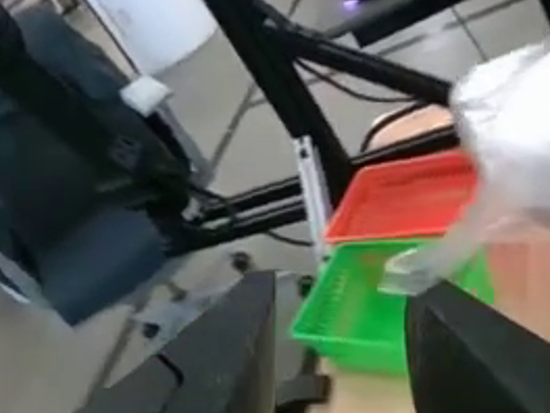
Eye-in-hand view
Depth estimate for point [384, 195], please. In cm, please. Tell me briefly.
Its depth is about 69.8 centimeters.
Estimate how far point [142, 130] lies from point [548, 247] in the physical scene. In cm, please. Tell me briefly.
My estimate is 147.7 centimeters.
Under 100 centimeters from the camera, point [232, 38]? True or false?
true
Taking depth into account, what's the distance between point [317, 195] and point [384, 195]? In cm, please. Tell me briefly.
The distance is about 7.2 centimeters.
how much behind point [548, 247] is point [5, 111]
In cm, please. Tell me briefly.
Around 125.4 centimeters, I think.
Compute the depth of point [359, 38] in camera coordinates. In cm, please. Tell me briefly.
Approximately 106.1 centimeters.
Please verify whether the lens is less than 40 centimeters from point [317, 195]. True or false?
false
